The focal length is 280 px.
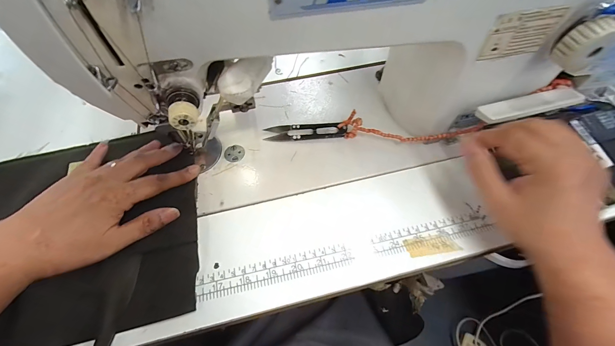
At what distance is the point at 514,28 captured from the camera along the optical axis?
0.728 ft

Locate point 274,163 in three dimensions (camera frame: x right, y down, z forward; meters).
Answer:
(-0.040, -0.012, 0.330)

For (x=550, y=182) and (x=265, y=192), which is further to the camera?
(x=265, y=192)

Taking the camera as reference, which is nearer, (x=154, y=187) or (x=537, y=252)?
(x=537, y=252)

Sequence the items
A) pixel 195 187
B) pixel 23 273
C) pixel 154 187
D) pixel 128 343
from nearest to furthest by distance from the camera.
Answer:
pixel 23 273
pixel 128 343
pixel 154 187
pixel 195 187

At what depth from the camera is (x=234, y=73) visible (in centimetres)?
20.4

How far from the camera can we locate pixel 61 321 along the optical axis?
23.9 cm

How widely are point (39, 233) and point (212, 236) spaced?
0.439 ft

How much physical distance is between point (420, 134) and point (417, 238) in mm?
125

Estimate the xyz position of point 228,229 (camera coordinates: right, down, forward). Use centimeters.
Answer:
(-8.2, 5.9, 28.9)

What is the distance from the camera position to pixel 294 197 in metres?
0.307

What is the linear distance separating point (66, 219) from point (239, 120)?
0.664 feet

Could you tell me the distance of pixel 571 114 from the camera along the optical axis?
33.8 centimetres

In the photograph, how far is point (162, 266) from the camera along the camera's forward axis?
264 mm

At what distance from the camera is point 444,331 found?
89.3cm

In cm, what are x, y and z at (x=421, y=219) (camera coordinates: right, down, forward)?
(11.9, 4.9, 29.1)

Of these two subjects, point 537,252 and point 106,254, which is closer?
point 537,252

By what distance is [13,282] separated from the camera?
0.204m

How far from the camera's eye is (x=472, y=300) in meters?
0.878

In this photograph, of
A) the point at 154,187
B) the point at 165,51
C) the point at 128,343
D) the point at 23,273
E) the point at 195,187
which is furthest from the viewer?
the point at 195,187

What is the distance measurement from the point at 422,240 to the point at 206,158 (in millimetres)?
258

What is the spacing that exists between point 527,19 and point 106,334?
1.393ft

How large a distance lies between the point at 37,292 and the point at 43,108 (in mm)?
269
